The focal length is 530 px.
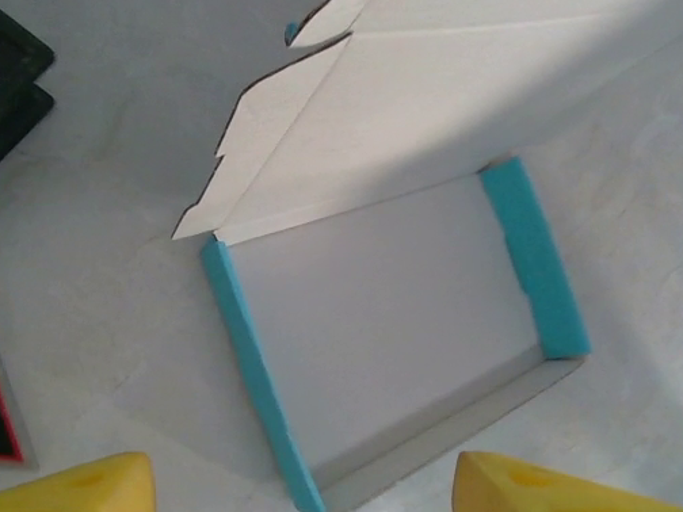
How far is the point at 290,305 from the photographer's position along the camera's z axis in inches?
10.71

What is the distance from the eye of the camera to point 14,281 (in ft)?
0.695

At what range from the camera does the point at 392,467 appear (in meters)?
0.267

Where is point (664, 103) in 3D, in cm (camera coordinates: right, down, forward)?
(27.7, -13.1, 48.4)

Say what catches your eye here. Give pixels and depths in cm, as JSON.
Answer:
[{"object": "box", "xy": [396, 321], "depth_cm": 30.2}]

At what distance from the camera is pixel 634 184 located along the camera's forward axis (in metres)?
0.439

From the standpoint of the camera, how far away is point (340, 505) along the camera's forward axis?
0.799ft

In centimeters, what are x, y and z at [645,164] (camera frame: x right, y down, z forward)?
(24.5, -7.3, 45.2)

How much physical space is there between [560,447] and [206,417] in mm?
231

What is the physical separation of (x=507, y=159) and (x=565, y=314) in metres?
0.103

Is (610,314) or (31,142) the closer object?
(31,142)

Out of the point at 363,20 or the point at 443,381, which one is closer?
the point at 363,20

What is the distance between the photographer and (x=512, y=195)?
0.343 m

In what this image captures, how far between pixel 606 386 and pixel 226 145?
332 millimetres

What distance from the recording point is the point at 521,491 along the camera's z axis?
0.245ft

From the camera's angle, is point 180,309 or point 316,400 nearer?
point 180,309

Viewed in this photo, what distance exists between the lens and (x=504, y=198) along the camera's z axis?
1.139 ft

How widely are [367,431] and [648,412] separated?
9.25 inches
